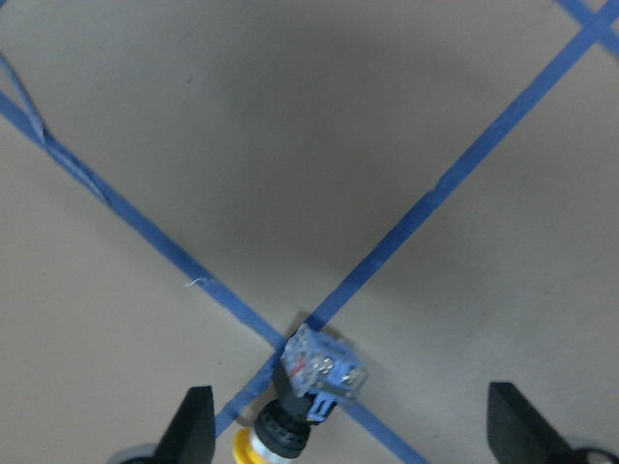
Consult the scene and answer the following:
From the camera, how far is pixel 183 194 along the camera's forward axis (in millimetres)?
228

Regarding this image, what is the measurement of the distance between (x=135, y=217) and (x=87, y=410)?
0.111 m

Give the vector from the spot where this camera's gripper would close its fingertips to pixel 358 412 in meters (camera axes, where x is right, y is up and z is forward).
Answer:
(0.013, -0.040, 0.084)

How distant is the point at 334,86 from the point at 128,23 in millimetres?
104

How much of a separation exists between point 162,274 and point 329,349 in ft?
0.312

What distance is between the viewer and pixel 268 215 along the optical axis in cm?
22.6

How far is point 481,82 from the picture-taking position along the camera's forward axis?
221 mm

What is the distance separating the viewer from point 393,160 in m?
0.223

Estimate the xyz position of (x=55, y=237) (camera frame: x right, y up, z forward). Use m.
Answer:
(-0.130, -0.002, 0.228)

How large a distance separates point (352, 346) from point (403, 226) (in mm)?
68

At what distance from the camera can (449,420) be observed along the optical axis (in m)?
0.239

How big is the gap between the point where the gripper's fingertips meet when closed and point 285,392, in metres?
0.079

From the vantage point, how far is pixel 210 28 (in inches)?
8.50

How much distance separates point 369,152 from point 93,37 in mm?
146

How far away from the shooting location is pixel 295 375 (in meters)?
0.227

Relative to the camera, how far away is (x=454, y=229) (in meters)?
0.228

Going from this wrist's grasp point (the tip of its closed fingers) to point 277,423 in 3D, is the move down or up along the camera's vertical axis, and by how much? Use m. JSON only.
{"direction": "down", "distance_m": 0.039}

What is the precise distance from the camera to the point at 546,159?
0.741ft

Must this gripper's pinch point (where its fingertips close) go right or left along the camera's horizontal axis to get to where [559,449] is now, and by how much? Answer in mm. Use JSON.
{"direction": "right", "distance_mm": 48}

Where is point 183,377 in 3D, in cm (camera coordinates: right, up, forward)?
(-7.0, -7.8, 24.2)

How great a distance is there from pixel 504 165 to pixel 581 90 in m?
0.053

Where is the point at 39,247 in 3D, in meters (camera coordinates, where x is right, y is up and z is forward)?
(-0.139, -0.007, 0.227)
